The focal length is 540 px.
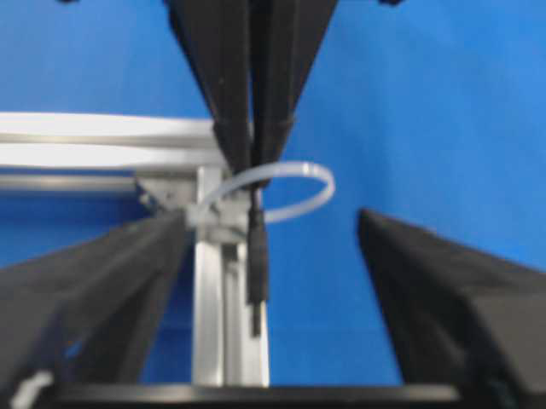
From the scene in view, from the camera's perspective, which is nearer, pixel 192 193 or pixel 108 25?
pixel 192 193

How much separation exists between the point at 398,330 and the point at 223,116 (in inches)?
4.17

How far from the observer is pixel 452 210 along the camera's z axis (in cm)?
29.8

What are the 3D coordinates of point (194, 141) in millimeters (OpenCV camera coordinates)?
(-34, -30, 268)

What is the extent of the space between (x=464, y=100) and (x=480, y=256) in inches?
10.42

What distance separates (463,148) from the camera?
32.3cm

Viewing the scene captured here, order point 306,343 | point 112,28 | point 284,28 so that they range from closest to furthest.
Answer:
point 284,28 < point 306,343 < point 112,28

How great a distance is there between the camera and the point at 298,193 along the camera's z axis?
292mm

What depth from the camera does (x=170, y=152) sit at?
261mm

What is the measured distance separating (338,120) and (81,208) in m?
0.154

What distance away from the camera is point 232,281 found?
9.22 inches

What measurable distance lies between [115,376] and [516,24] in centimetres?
38.9

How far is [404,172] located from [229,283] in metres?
0.131

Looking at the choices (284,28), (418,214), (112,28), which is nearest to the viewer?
(284,28)

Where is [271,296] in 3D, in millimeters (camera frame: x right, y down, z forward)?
(4, 46, 259)

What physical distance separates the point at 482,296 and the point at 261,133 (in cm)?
14.0

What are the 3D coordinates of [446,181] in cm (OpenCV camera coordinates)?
(10.4, -1.1, 30.9)

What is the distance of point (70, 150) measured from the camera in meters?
0.257

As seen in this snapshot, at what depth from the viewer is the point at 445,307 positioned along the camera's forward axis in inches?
3.68

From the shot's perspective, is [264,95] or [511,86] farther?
[511,86]

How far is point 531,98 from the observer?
1.164ft

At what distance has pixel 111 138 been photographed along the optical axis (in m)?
0.265

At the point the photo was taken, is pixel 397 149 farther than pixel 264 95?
Yes
